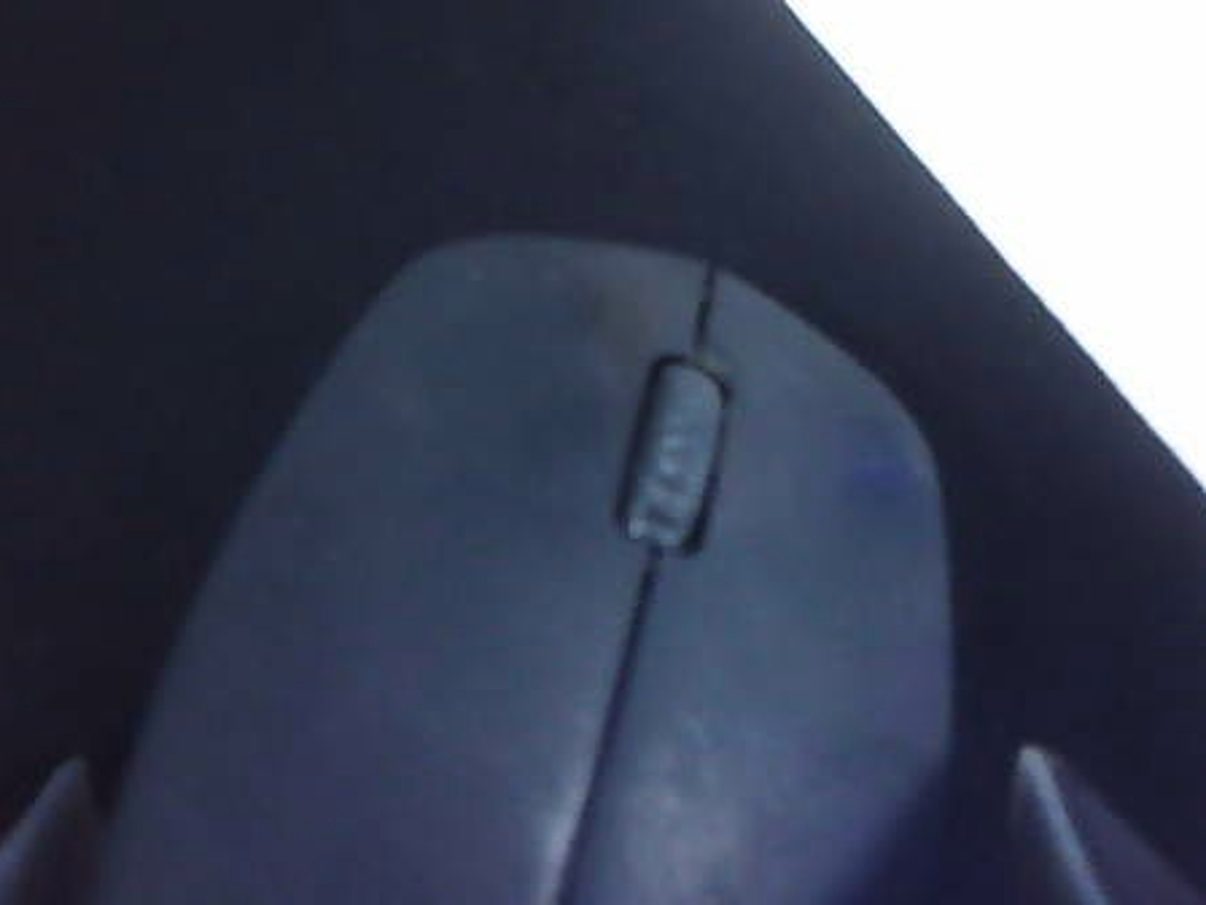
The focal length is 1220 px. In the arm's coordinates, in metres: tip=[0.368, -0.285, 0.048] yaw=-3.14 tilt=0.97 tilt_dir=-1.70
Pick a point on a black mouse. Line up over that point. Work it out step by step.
Black mouse: pixel (558, 631)
Spot straight below the gripper: (541, 772)
Error right in the image ≈ 0.000 m
Error up in the image ≈ 0.009 m
Image right, in the arm's axes = (cos(yaw), sin(yaw)) = (cos(-3.14), sin(-3.14)) = (-1.000, -0.002)
Image up, in the arm's axes = (-sin(yaw), cos(yaw)) = (0.002, -1.000)
Move = error right × image right + error up × image up = 0.000 × (-1.000, -0.002) + 0.009 × (0.002, -1.000) = (0.000, -0.009) m
Target = tip + move = (0.368, -0.285) + (0.000, -0.009) = (0.368, -0.294) m
Length of the move = √(0.000² + (-0.009)²) = 0.009 m
Lined up already (within 0.02 m)? 0.009 < 0.02, so yes
